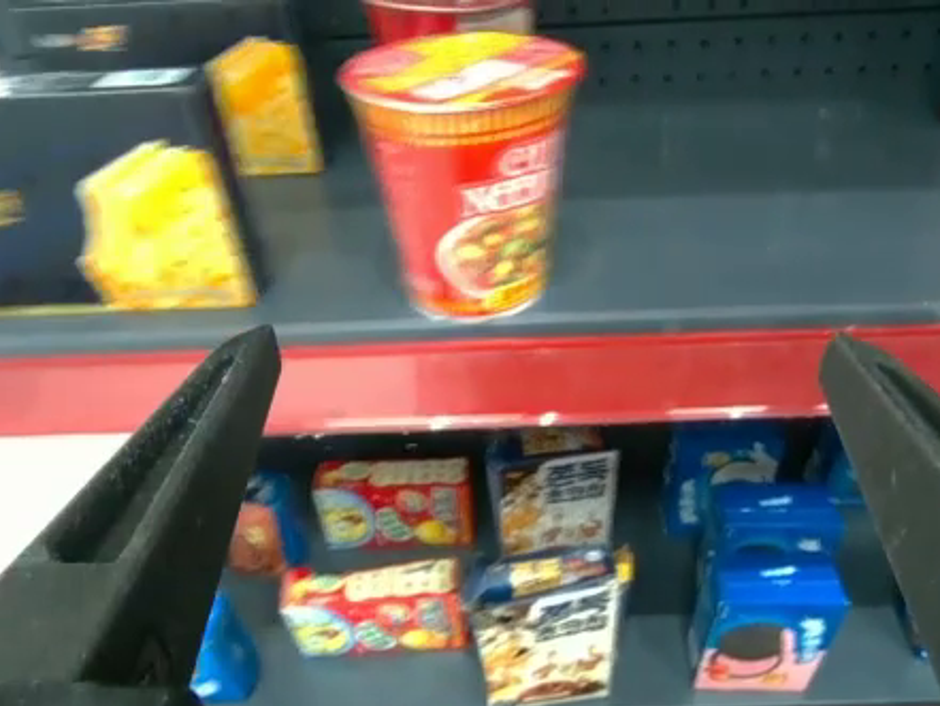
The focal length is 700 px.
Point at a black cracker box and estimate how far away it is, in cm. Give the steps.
Location: (60, 190)
Endpoints: (42, 76), (51, 310)
Apparent size = √((51 - 42)² + (310 - 76)²) = 234 px
Physical size ≈ 9.7 cm
Depth = focal length · physical size / apparent size = 700 · 9.7 / 234 = 29.0 cm
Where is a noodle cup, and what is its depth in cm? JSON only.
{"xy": [459, 97], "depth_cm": 23.7}
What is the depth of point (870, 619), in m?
0.606
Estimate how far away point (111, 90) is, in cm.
25.8
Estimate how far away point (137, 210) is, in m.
0.285
